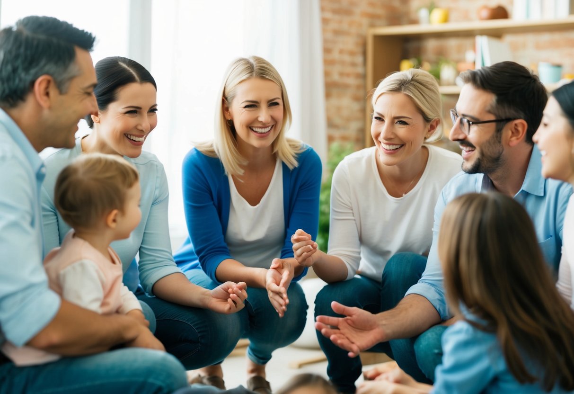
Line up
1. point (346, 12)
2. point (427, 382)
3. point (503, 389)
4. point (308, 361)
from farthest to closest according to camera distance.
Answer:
point (346, 12), point (308, 361), point (427, 382), point (503, 389)

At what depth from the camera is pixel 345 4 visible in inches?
196

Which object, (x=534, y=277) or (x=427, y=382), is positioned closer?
(x=534, y=277)

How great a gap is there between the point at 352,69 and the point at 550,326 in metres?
3.94

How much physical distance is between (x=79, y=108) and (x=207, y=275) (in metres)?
1.02

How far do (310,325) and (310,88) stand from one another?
1.93 m

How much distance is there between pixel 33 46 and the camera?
1520mm

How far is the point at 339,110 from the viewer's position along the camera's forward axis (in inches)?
198

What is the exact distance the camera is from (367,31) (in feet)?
16.8

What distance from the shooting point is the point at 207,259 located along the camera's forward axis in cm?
242

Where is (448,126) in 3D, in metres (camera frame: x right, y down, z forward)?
(1.22, -0.53, 4.90)

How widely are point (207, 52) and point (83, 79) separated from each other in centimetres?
248

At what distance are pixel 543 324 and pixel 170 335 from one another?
1.20 meters

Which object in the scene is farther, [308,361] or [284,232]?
[308,361]

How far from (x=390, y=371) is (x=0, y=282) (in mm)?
964

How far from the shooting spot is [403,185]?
2.50 metres

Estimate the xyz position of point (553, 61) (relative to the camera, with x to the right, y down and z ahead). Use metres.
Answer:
(1.91, -0.97, 4.63)

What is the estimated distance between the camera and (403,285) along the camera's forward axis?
225 centimetres

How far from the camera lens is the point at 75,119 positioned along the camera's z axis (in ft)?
5.27

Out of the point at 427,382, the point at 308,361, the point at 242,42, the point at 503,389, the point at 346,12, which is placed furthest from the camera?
the point at 346,12

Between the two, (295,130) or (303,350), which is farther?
(295,130)

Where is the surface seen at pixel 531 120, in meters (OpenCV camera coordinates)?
(0.80, -0.25, 2.11)

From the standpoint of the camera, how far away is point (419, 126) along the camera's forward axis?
7.88 feet
